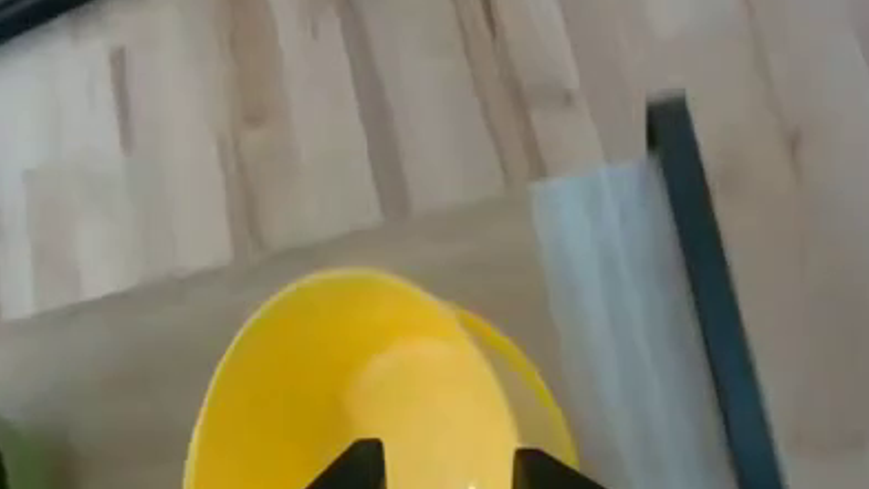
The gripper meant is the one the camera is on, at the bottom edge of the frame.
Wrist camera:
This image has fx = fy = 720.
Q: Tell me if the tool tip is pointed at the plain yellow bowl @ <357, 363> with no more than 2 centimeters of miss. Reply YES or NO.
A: NO
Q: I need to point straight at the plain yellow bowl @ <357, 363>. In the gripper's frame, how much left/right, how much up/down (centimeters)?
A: Left 2.2 centimeters, down 3.1 centimeters
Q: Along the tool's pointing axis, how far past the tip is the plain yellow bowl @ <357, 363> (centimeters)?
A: Approximately 12.9 centimeters
